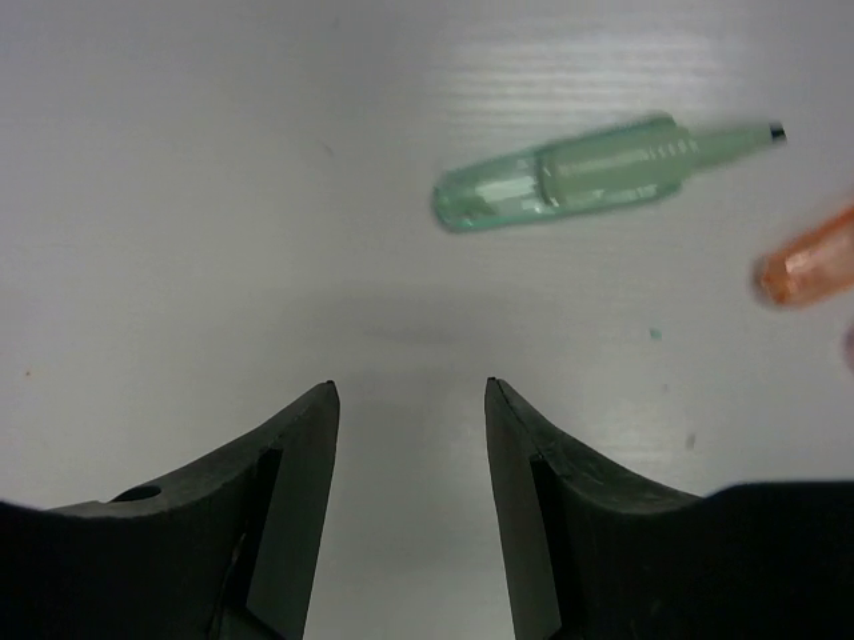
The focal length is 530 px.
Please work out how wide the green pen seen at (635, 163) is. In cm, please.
3

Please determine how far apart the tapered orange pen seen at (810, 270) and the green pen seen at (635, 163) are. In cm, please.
7

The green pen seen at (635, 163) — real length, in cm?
12

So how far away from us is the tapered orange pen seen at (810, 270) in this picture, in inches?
7

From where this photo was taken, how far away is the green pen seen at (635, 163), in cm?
18

